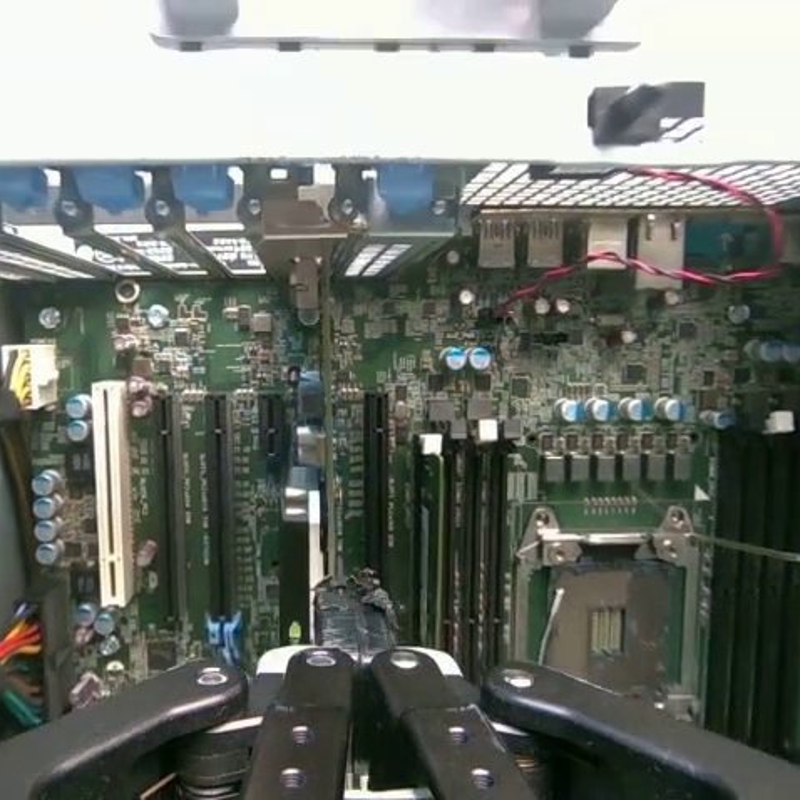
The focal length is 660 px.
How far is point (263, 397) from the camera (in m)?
0.256
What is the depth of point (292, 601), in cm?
19.6
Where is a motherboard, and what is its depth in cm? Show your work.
Location: (437, 439)
Opposite edges: (33, 450), (727, 471)
Size in pixels = √((727 − 33)² + (471 − 450)²) = 694 px
Real size ≈ 27.8 cm
Distance from the camera = focal length × real size ÷ size in pixels = 660 × 27.8 ÷ 694 = 26.4 cm
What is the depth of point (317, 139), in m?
0.105
